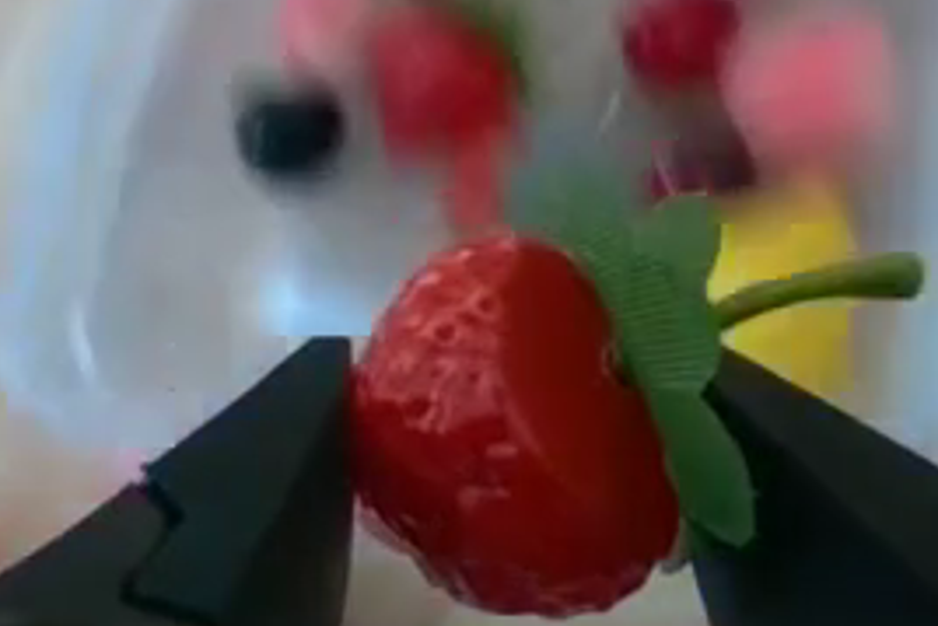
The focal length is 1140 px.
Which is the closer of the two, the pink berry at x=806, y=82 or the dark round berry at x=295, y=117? The pink berry
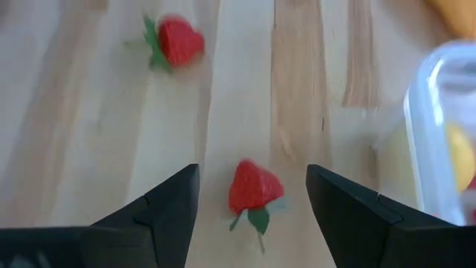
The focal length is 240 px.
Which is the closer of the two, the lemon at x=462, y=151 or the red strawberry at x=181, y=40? The lemon
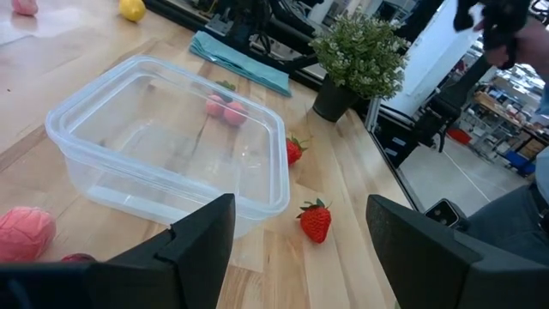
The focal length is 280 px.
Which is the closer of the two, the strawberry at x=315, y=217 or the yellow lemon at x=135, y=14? The strawberry
